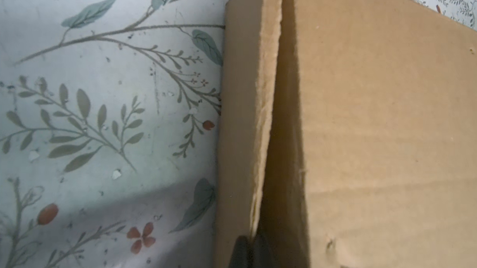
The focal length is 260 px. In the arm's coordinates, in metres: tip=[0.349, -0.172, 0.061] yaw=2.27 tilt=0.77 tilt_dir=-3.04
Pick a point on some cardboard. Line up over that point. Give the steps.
Cardboard: pixel (405, 194)
Going straight down, the gripper lands at: (202, 220)
Error right in the picture ~ 0.067 m
Error up in the picture ~ 0.016 m
Picture right, in the arm's axes = (cos(yaw), sin(yaw)) = (cos(2.27), sin(2.27)) = (-0.644, 0.765)
Picture up, in the arm's axes = (-sin(yaw), cos(yaw)) = (-0.765, -0.644)
Move = error right * picture right + error up * picture up = 0.067 * (-0.644, 0.765) + 0.016 * (-0.765, -0.644) = (-0.055, 0.041) m
New position = tip + move = (0.349, -0.172) + (-0.055, 0.041) = (0.294, -0.131) m
Distance to move = sqrt((-0.055)**2 + 0.041**2) = 0.069 m
Already lined up (within 0.02 m)? 0.069 >= 0.02, so no
